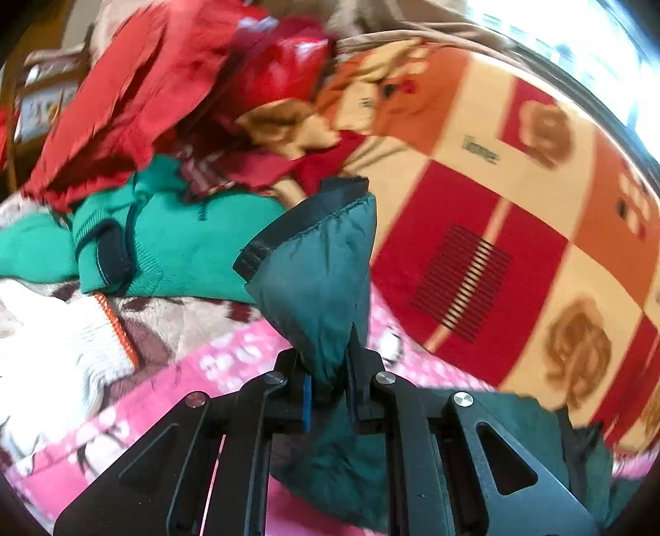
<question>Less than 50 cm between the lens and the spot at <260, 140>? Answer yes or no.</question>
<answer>Yes</answer>
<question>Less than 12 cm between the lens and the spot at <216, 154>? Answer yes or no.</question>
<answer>No</answer>
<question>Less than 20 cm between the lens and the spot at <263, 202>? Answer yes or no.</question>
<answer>No</answer>
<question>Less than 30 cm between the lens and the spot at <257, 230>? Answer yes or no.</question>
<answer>Yes</answer>
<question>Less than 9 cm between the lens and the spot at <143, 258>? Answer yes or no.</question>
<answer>No</answer>
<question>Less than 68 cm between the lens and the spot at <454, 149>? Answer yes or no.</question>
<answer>Yes</answer>
